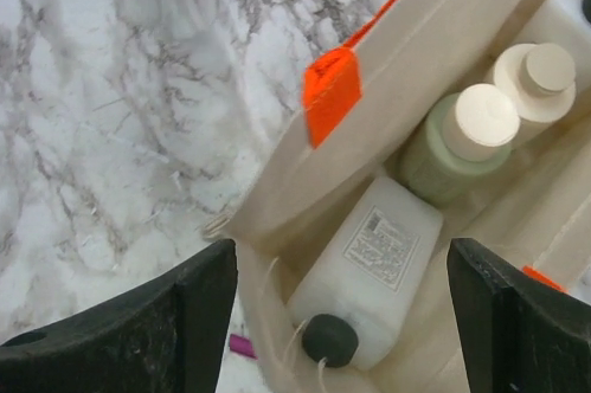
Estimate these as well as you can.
Along the gripper's pointing direction, the beige bottle at pixel [534, 73] lies ahead of the fingertips by 19.9 centimeters.
The approach depth from the fingertips to the canvas bag at pixel [545, 212] is about 7.8 centimeters.
The horizontal offset in the image from the tool tip to the canvas bag at pixel [545, 212] is 11.2 centimeters to the right.
The side offset from the fingertips to the beige bottle at pixel [534, 73] works out to 13.5 centimeters to the right.
